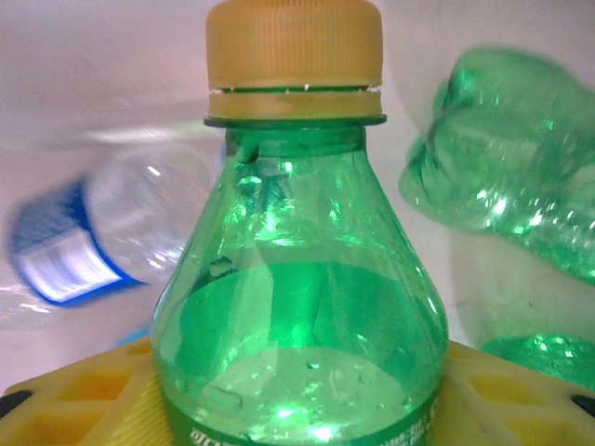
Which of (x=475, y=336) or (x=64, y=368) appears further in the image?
(x=475, y=336)

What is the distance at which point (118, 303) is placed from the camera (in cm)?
20.8

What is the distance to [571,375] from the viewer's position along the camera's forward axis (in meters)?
0.160

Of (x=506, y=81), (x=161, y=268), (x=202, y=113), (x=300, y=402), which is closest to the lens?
(x=300, y=402)

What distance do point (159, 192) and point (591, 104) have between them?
0.500 feet

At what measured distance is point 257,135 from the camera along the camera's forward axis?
63mm

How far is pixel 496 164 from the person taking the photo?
10.9cm

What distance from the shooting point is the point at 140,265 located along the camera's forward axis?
144 millimetres

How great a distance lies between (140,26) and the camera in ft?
0.601

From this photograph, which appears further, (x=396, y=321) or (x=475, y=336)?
(x=475, y=336)

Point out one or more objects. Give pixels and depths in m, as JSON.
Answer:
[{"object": "green bottle", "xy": [297, 280], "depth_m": 0.060}]

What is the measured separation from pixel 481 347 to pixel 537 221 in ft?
0.270

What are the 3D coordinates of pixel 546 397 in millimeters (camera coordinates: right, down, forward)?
(44, 31, 64)

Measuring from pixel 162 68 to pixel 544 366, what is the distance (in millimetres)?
230

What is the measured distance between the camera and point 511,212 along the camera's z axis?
11.5 cm

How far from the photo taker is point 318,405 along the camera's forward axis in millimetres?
56

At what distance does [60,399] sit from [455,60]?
0.574 ft

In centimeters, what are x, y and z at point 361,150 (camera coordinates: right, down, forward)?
(1.2, -1.4, 6.9)
